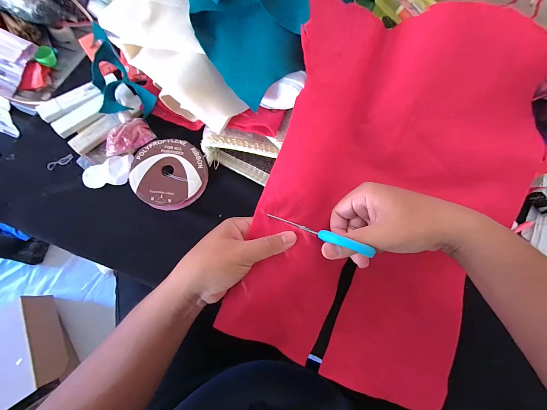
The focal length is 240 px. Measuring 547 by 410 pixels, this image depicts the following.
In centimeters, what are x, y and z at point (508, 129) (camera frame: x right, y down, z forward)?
(30.3, -9.7, 31.2)

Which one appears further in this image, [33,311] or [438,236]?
[33,311]

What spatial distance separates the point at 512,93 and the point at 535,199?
6.02 inches

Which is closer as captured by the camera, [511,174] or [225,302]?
[225,302]

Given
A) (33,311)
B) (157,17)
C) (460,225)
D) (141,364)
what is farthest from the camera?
(33,311)

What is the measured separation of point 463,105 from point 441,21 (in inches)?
4.13

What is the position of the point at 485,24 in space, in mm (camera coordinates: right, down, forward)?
(253, -215, 288)

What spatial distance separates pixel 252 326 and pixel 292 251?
0.100 metres

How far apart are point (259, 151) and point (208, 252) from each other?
15.2 centimetres

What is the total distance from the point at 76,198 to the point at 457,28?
531mm

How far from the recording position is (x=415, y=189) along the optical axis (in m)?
0.313

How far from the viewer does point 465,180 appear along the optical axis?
30.7cm

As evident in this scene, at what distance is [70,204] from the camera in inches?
12.90

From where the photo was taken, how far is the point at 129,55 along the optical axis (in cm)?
32.9

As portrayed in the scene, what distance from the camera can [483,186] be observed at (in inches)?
11.89

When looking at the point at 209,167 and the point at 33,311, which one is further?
the point at 33,311

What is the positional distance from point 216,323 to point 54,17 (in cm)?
83.2

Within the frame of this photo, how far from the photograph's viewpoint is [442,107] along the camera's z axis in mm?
316

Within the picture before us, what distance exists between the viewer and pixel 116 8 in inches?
12.91

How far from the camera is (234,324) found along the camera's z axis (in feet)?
0.890

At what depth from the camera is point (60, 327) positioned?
0.710 m

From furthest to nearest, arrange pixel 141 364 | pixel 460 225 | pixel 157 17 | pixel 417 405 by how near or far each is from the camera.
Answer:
pixel 157 17, pixel 417 405, pixel 141 364, pixel 460 225

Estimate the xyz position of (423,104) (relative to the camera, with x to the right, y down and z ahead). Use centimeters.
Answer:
(19.5, -13.1, 31.4)
